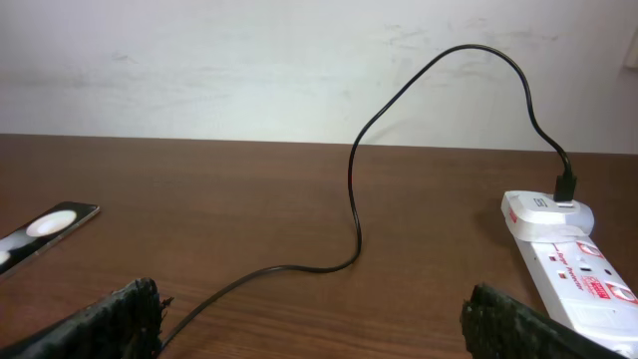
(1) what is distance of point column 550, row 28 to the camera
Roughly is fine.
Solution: 48 centimetres
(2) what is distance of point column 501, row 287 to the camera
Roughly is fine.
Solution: 31 centimetres
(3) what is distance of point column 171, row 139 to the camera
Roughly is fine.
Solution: 71 centimetres
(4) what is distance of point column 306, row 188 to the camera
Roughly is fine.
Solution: 49 centimetres
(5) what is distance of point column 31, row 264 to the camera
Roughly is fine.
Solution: 37 centimetres
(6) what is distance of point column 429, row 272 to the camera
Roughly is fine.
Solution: 33 centimetres
